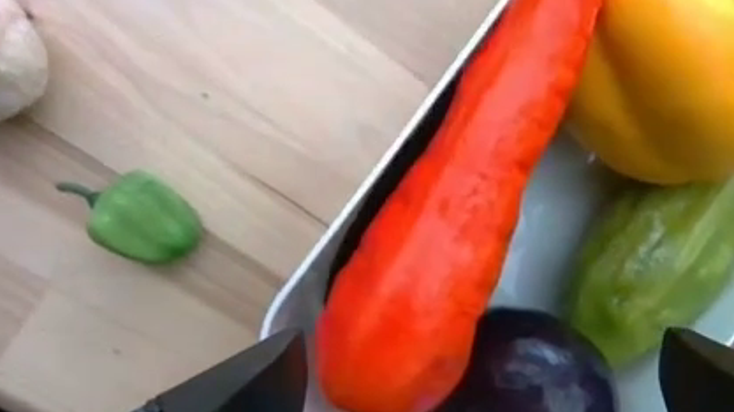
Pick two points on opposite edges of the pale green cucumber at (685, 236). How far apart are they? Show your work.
Real size ≈ 4.8 cm
Opposite edges: (626, 190), (731, 272)
Size in the image = √((731 - 626)² + (272 - 190)²) = 133 px
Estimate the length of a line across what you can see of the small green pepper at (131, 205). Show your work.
Real size ≈ 2.9 cm
Opposite edges: (109, 250), (148, 173)
Size in the image = √((148 - 109)² + (250 - 173)²) = 86 px
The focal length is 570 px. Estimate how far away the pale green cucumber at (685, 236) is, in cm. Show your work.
Depth = focal length · real size / size in the image = 570 · 4.8 / 133 = 20.6 cm
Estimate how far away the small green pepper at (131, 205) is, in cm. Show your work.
Depth = focal length · real size / size in the image = 570 · 2.9 / 86 = 19.2 cm
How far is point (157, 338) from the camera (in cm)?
21.4
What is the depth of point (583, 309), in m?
0.209
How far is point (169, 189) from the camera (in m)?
0.203
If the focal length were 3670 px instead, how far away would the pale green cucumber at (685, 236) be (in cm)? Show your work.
Depth = focal length · real size / size in the image = 3670 · 4.8 / 133 = 132.5 cm
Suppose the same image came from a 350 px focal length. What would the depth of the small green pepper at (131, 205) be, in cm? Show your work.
Depth = focal length · real size / size in the image = 350 · 2.9 / 86 = 11.8 cm
